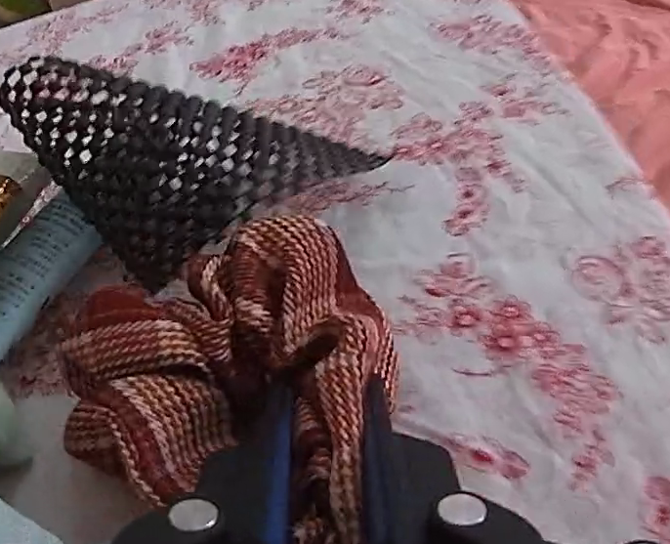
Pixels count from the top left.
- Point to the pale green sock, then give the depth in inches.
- This image doesn't seem to have a pale green sock in it.
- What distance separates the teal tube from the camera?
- approx. 6.1 in
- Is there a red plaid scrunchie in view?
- yep
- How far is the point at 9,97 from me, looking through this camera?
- approx. 5.4 in
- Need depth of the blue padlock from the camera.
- I can't spot any blue padlock.
